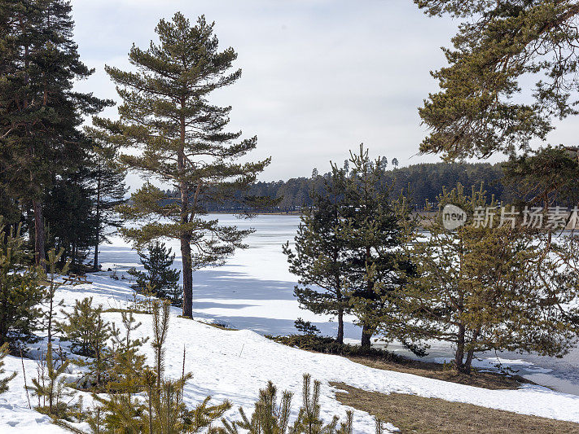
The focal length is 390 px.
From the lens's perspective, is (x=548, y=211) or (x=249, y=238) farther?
(x=249, y=238)

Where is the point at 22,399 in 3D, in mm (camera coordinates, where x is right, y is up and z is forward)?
(-3405, -2328, 5046)

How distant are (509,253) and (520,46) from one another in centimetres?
450

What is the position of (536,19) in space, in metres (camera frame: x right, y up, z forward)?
(3.99, 3.19, 6.23)

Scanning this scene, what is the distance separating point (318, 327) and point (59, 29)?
86.3 ft

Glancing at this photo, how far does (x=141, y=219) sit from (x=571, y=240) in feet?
55.1

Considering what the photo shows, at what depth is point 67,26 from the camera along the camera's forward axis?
2770 cm

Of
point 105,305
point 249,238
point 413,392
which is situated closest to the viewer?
point 413,392

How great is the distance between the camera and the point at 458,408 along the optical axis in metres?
8.43

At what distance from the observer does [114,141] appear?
16.7 metres

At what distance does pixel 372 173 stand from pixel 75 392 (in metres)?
14.5

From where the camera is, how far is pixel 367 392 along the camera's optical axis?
351 inches

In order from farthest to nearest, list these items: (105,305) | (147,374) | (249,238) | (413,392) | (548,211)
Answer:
(249,238) → (105,305) → (413,392) → (548,211) → (147,374)

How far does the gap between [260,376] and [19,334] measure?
479 centimetres

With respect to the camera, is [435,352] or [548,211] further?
[435,352]

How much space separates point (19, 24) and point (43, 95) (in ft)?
11.6

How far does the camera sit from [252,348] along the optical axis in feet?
40.4

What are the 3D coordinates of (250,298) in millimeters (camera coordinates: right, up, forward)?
(-2752, -5763, 27638)

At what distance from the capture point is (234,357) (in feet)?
34.5

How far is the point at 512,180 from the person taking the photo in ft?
25.9

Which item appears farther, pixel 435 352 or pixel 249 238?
pixel 249 238

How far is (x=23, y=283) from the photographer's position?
6.84m

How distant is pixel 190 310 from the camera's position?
18692 millimetres
